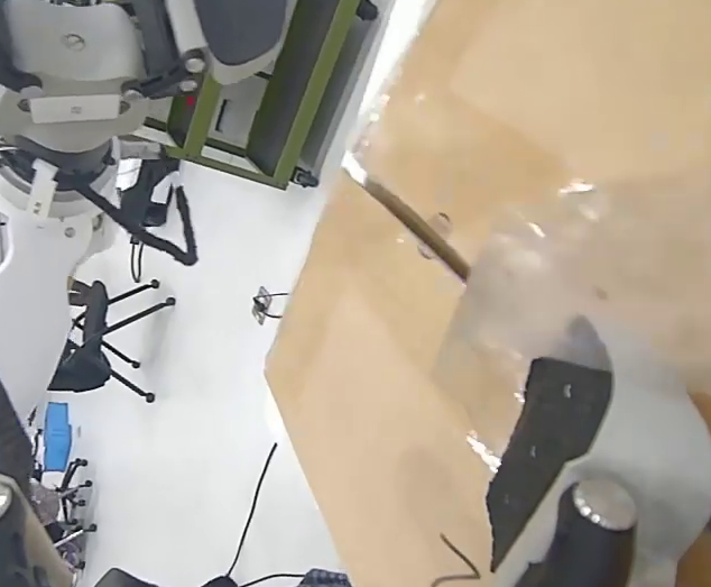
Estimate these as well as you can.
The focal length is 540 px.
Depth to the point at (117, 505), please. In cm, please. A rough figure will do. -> 299 cm
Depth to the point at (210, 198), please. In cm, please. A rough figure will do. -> 267 cm
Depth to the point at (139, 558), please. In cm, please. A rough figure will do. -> 262 cm
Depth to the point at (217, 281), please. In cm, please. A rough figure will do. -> 246 cm
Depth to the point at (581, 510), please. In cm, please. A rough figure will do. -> 7 cm
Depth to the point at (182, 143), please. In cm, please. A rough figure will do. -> 162 cm
